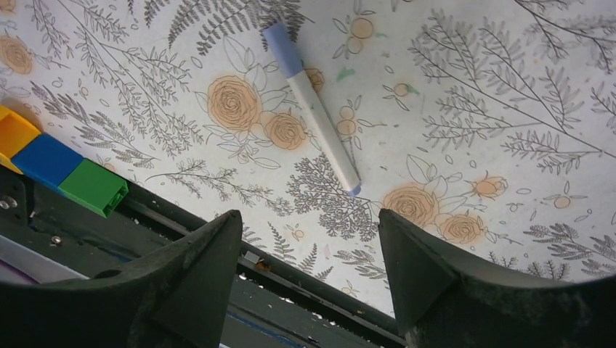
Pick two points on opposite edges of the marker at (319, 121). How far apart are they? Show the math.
Actual size ≈ 12.3 cm
Edges: (271, 26), (356, 195)
Apparent size = sqrt((356 - 271)^2 + (195 - 26)^2) = 189 px
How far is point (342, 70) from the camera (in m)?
0.194
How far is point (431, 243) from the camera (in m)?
0.097
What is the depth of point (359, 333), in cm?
31.3
